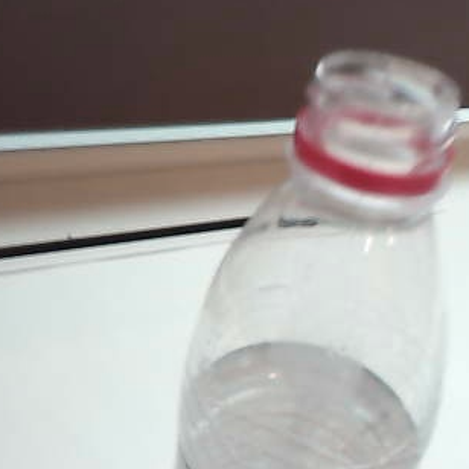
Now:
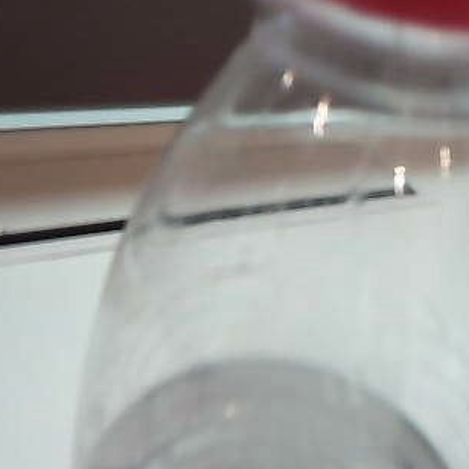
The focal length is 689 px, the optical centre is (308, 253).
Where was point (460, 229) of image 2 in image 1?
[458, 238]
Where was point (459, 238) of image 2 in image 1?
[456, 247]
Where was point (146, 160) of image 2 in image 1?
[185, 174]
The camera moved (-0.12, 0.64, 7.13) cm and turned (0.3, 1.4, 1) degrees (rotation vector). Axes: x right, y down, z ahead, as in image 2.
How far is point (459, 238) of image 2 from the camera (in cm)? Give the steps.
Match in image 1: (456, 247)
Lens distortion: small
Corrected for the turn = (456, 247) rotated by (-0.3, -1.4, -1) degrees = (438, 248)
Disparity in x = 438 - 459 = -21 px
Pixels from centre = 438 - 308 = 130 px
Depth = (focal length · move right - pixels from centre · move ahead) / disparity = (689 · (-0.12) - 130 · 7.13) / (-21) = (-82.68 - 926.9) / (-21) = -1009.58 / (-21) = 48.1 cm
